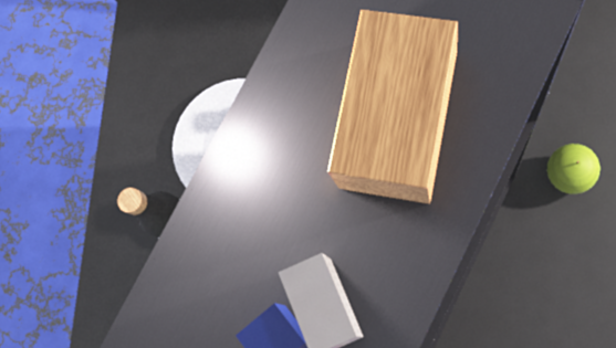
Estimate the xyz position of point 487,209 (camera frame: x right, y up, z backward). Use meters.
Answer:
(0.185, -0.037, -0.744)

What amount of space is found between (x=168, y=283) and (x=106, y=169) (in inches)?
27.78

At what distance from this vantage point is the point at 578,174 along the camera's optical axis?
96.2 centimetres

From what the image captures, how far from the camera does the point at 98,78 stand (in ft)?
6.876

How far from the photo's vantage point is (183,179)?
3.667 ft

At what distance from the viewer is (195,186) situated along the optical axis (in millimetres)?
509

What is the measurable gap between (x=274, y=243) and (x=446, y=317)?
570 millimetres

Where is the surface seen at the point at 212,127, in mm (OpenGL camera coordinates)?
(-147, 72, -1140)

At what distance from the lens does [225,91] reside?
3.743ft

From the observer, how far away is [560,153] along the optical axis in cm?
98.1

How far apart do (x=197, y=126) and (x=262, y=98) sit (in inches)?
25.20

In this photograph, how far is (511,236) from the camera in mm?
1021

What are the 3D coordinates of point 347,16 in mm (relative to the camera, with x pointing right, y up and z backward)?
(28, 113, -517)

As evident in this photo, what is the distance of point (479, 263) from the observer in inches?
40.21

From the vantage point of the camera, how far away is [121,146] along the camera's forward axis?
1167 mm
